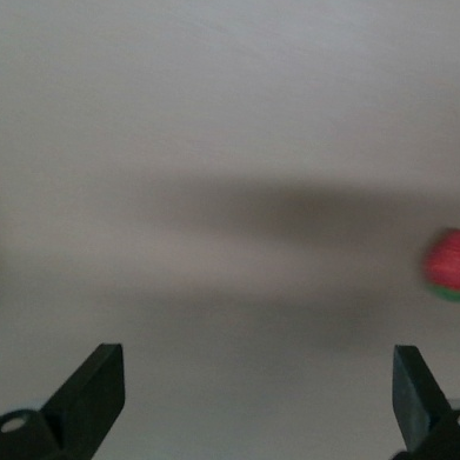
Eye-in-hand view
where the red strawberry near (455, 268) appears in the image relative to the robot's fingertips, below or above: above
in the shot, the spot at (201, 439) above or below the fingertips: below
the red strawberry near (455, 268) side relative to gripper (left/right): right
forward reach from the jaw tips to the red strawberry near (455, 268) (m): 0.076
